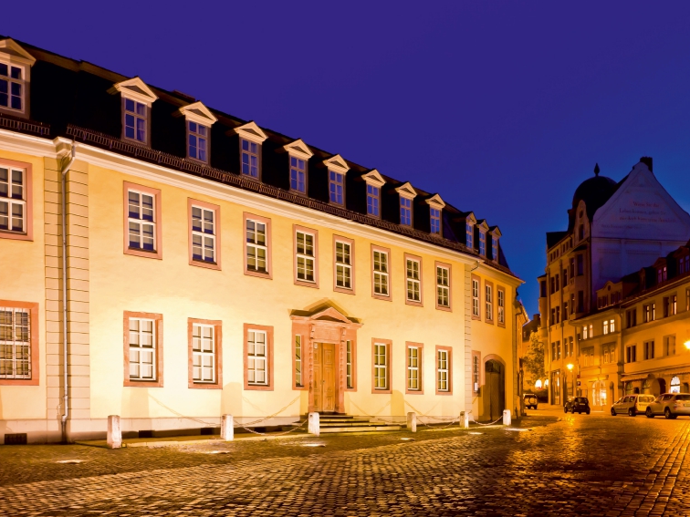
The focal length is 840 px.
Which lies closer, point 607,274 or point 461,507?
point 461,507

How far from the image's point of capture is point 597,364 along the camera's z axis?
76.0 metres

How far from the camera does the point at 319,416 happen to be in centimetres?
2772

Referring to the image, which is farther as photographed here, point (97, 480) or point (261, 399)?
point (261, 399)

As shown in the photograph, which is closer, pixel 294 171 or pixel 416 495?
pixel 416 495

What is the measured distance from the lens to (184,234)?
2402 cm

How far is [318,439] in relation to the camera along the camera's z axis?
23.6 meters

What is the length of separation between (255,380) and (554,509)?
16.7 m

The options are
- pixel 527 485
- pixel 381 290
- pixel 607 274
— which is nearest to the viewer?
pixel 527 485

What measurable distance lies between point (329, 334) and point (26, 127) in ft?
40.9

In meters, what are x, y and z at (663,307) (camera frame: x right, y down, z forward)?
(23.23, 3.59, 60.97)

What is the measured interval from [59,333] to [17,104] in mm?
5796

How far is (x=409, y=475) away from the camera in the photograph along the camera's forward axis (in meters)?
14.0

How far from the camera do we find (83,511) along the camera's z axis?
994 centimetres

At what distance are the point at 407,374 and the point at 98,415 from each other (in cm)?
1454

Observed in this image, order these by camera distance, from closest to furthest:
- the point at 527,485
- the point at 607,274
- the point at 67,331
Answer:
the point at 527,485
the point at 67,331
the point at 607,274

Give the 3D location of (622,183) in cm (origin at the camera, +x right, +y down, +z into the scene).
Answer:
(2550, -689, 7712)

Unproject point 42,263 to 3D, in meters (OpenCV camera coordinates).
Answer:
(-7.51, 0.11, 20.79)

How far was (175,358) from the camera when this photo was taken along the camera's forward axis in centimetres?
2347

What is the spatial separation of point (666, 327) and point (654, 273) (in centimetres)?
764

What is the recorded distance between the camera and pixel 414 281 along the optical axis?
33.7 metres

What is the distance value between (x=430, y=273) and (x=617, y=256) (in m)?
48.3

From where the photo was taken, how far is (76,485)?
40.7ft
